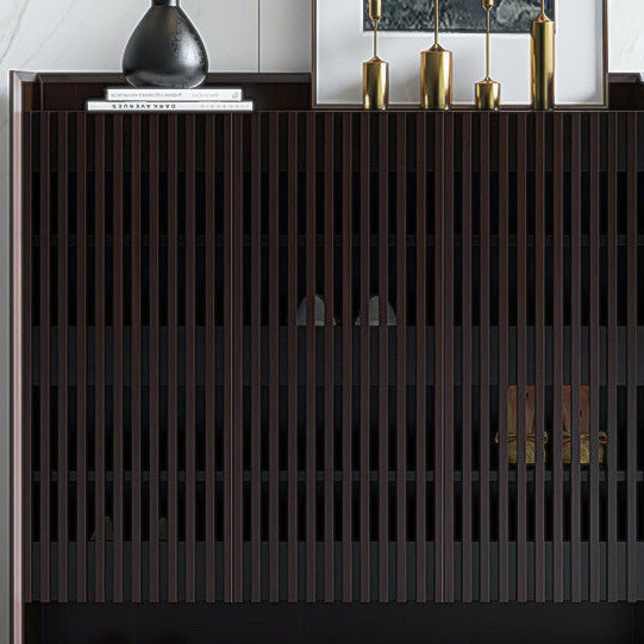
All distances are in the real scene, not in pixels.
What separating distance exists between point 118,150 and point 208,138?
0.17 meters

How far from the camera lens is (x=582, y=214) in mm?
2515

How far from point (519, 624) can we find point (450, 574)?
1.06 feet

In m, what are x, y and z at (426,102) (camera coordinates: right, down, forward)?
(0.21, -0.43, 2.61)

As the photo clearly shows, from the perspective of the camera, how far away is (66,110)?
2.64 m

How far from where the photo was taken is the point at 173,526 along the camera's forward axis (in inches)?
99.2

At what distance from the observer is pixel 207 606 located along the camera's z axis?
277cm

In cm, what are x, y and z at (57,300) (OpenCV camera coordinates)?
(-49, -4, 248)

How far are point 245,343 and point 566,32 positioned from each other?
0.90 meters

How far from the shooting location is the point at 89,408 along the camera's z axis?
2603 millimetres

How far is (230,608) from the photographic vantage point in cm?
276

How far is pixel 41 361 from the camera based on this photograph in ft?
8.13

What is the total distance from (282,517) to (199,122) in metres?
0.75

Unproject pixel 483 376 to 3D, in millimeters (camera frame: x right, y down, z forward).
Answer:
(299, 100, 2487)

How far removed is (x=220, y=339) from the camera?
2497 millimetres

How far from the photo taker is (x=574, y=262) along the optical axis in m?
2.46

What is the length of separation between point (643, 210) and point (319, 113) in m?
0.63

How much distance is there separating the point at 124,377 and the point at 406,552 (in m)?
0.61
